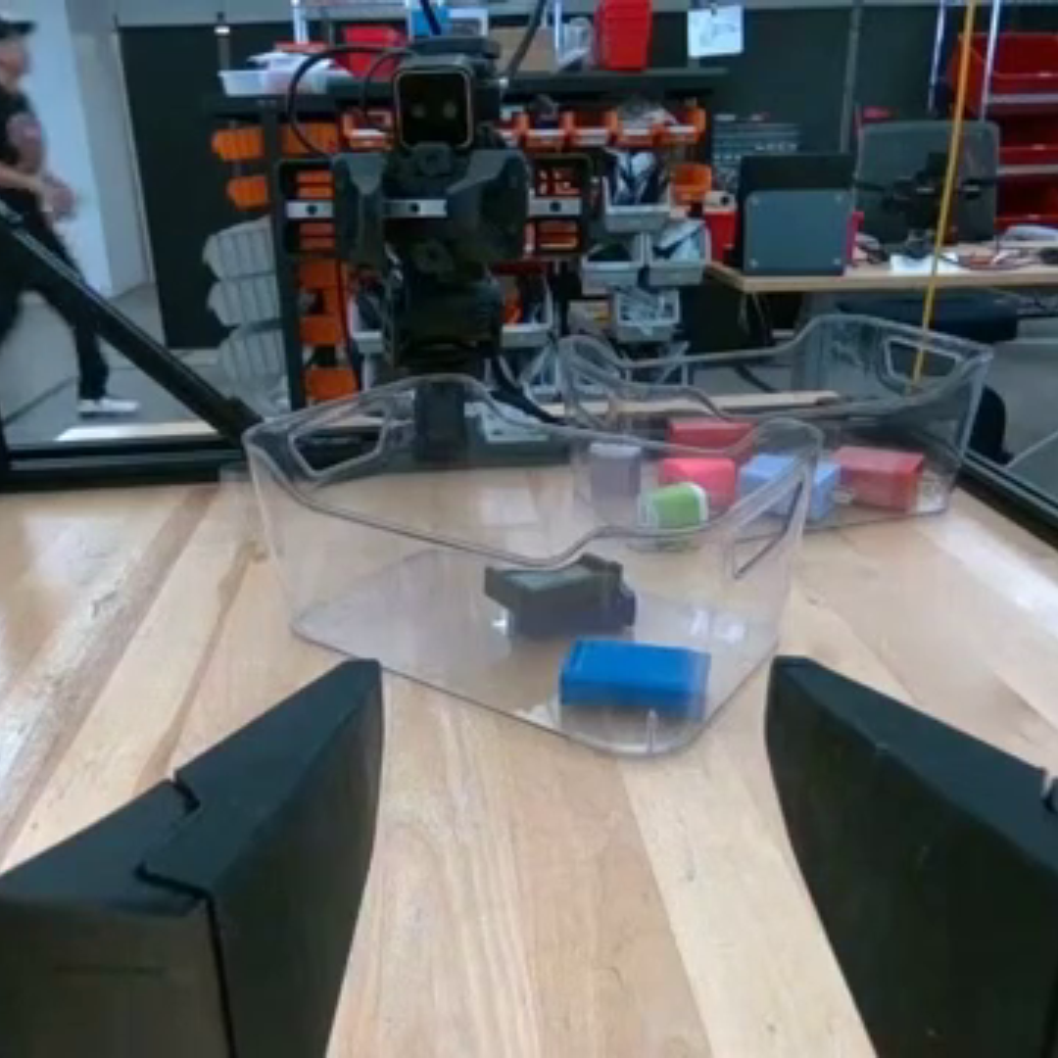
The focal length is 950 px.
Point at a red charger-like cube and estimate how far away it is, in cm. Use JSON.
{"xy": [877, 468], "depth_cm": 60.1}
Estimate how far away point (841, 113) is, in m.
4.551
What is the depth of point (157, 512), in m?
0.672
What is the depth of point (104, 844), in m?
0.063
